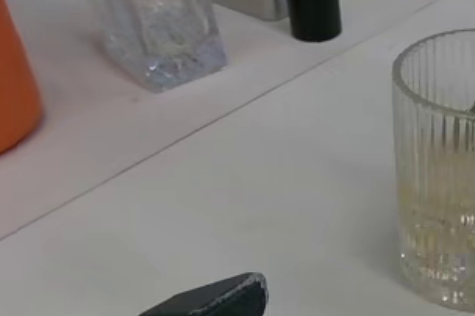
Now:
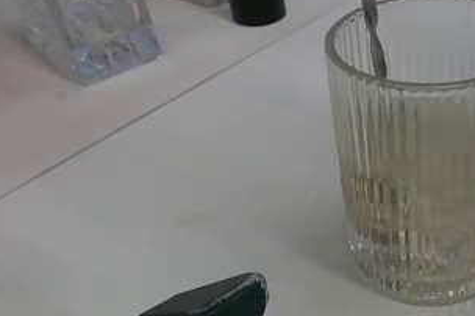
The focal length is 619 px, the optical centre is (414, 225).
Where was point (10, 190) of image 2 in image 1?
[90, 187]
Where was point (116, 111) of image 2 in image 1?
[184, 118]
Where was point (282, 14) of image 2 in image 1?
[338, 31]
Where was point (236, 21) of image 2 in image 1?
[295, 36]
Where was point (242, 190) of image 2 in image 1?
[300, 197]
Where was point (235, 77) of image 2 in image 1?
[293, 90]
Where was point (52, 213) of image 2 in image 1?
[128, 210]
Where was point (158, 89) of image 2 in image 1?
[223, 99]
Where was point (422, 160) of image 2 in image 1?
[474, 181]
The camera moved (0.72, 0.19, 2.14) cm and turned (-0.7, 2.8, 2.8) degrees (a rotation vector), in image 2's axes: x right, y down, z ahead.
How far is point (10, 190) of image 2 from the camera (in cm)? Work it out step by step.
Match in image 1: (90, 187)
Lens distortion: too large to triangulate
Depth ≈ 30.2 cm
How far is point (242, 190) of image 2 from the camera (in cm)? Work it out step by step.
Match in image 1: (300, 197)
Lens distortion: small
Corrected for the turn = (300, 197) rotated by (0.7, -2.8, -2.8) degrees = (267, 195)
Disparity in x = 267 − 242 = 25 px
Pixels from centre = 267 − 414 = -147 px
Depth = (focal length × move right − pixels from centre × move ahead) ÷ disparity = (619 × 0.72 − (-147) × 2.14) ÷ 25 = (445.68 − (-314.58)) ÷ 25 = 760.26 ÷ 25 = 30.4 cm
